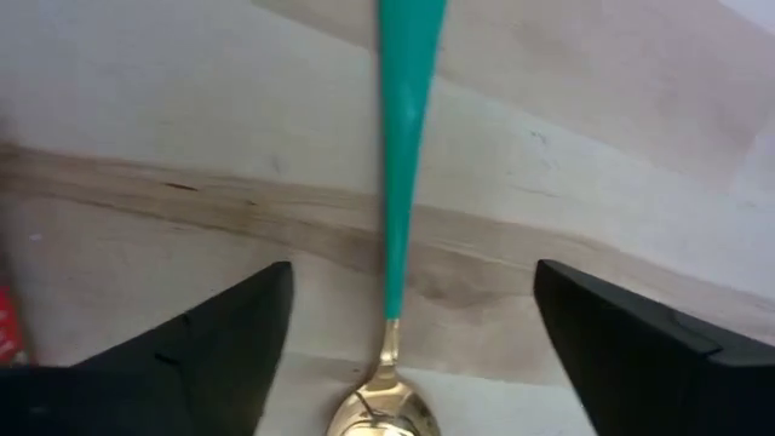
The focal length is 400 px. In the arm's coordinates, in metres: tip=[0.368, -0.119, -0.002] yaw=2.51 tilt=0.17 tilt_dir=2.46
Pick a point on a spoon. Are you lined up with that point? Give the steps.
Spoon: pixel (397, 182)
Going straight down, the gripper lands at: (419, 271)
Offset right in the image ~ -0.006 m
Offset up in the image ~ 0.027 m
Image right, in the arm's axes = (cos(yaw), sin(yaw)) = (cos(2.51), sin(2.51)) = (-0.807, 0.590)
Image up, in the arm's axes = (-sin(yaw), cos(yaw)) = (-0.590, -0.807)
Move = offset right * image right + offset up * image up = -0.006 * (-0.807, 0.590) + 0.027 * (-0.590, -0.807) = (-0.011, -0.025) m
Target = tip + move = (0.368, -0.119) + (-0.011, -0.025) = (0.357, -0.144) m
Length of the move = sqrt((-0.011)**2 + (-0.025)**2) = 0.027 m
Lined up (within 0.02 m)? 0.027 >= 0.02, so no
